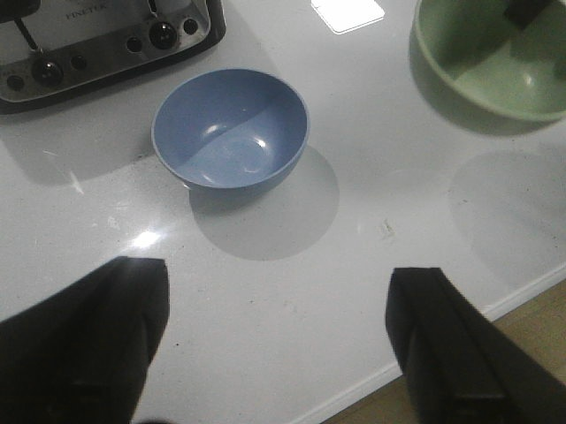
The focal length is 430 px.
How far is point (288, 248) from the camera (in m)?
0.368
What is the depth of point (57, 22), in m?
0.391
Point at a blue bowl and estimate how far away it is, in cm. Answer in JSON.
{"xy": [231, 128], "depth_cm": 43.3}
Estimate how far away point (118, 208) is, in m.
0.393
